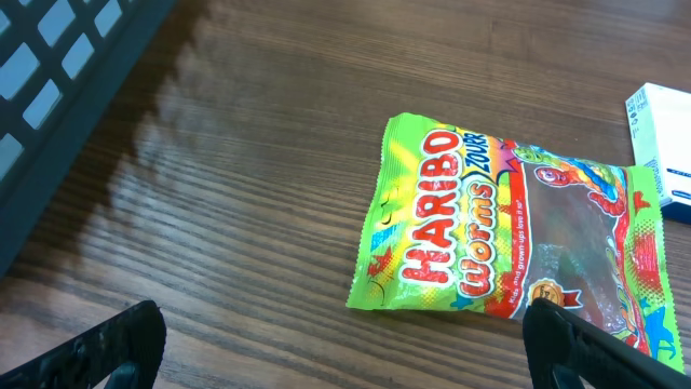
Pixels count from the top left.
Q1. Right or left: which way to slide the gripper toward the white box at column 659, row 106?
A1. right

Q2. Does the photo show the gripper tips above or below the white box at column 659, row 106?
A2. below

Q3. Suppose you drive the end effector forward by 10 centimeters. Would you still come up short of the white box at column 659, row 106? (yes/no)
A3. yes

